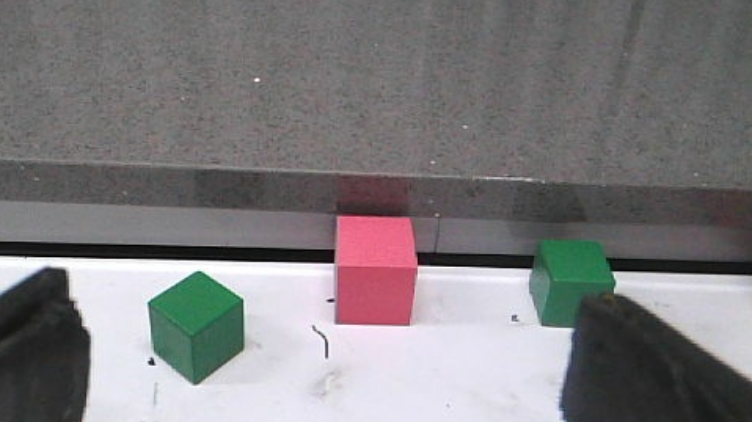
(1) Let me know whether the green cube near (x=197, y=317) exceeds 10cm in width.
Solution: no
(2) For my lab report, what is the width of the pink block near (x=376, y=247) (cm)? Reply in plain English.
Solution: 5.9cm or so.
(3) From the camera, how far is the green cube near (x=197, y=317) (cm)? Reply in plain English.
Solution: It's about 52.7cm away.
